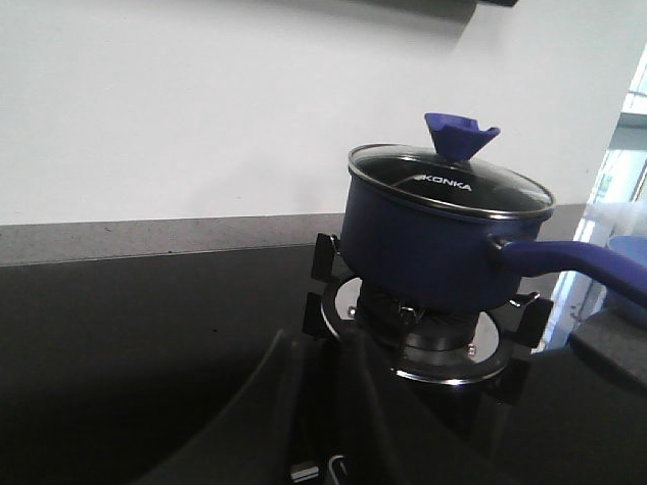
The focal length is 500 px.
How far would I have to move to get from point (292, 14) to point (475, 318) in a straight line? (Unit: centimeters) Use a full sentence. The distance of point (292, 14) from point (475, 318) is about 37.9 centimeters.
How far would I have to move to get from point (262, 19) to point (490, 283) in a straight line? (Unit: centimeters) Use a full sentence. The distance of point (262, 19) from point (490, 283) is about 37.4 centimeters.
How far would I have to move to get from point (576, 448) to point (193, 446) in a straight line? (Unit: centimeters) Use a full sentence. The distance of point (576, 448) from point (193, 446) is about 38.3 centimeters.
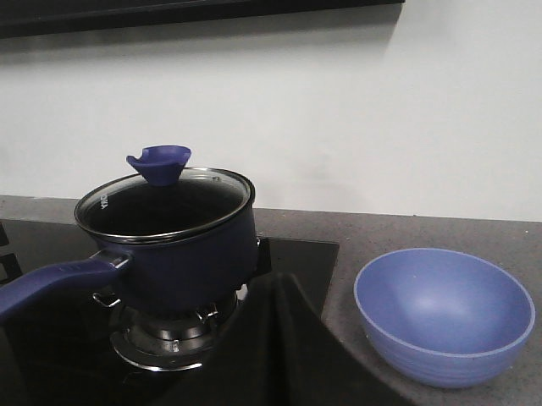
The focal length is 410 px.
How far would I have to move to get from point (470, 129) to point (27, 341) in a straight line? (Unit: centimeters) Use a full sentence. The distance of point (470, 129) from point (27, 341) is about 60.6 centimeters.
How far would I have to move to get from point (284, 189) to point (27, 136) in a straight line? (Unit: centimeters) Use a full sentence. The distance of point (284, 189) from point (27, 136) is about 48.5 centimeters.
How far would I have to move to get from point (94, 210) to point (500, 69) in a straight line? (Unit: centimeters) Use a full sentence. The distance of point (94, 210) from point (500, 69) is about 50.4 centimeters.
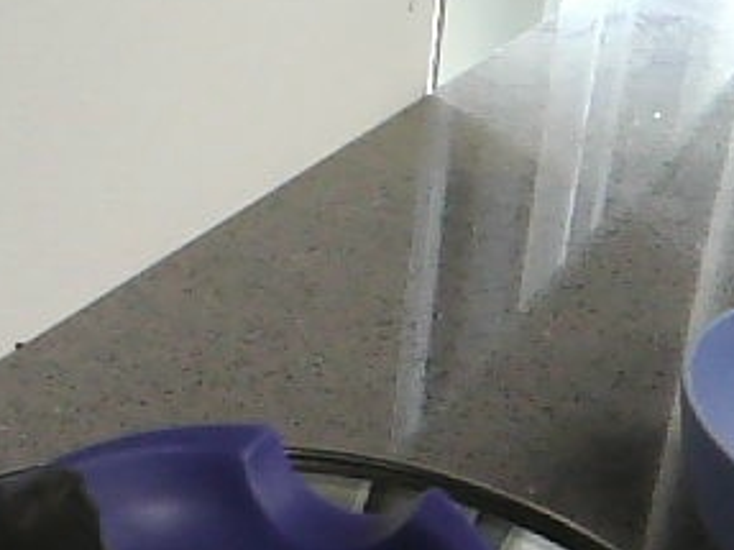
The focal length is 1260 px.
How far would I have to move to get from point (446, 400) to point (390, 323) in a straight line? (Unit: centimeters) Use a full sentence. The distance of point (446, 400) from point (390, 323) is about 5.9 centimeters.
How far would I have to move to get from point (666, 149) to point (420, 57) in a straight line? (Unit: centimeters) Use a full sentence. The distance of point (666, 149) from point (420, 57) is about 15.7 centimeters.
How far would I have to move to get from point (556, 500) to point (190, 315) in a straight line? (Unit: centimeters) Use a full sentence. The distance of point (556, 500) from point (190, 315) is about 18.0 centimeters.
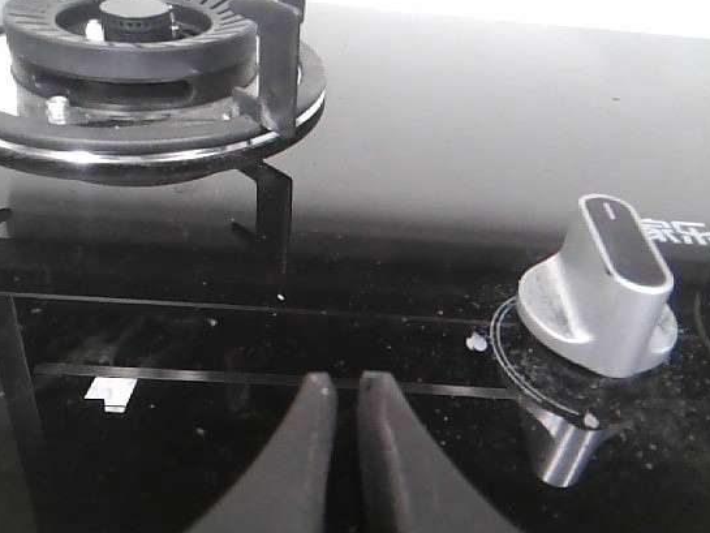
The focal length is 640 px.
How far would I have to move to get from point (76, 379) to point (202, 57) in a straight line? (Unit: centimeters) Use a full sentence. The distance of point (76, 379) from point (202, 57) is about 17.0 centimeters.
How far would I have to move to get from point (681, 24) to point (241, 120) in a straight line? (Unit: centimeters) Use a full sentence. The distance of point (681, 24) from point (241, 120) is about 48.3 centimeters.
How far would I have to move to get from point (197, 63) to point (229, 326) in a straight line? (Unit: centimeters) Use a full sentence. The distance of point (197, 63) from point (229, 326) is about 14.9 centimeters.
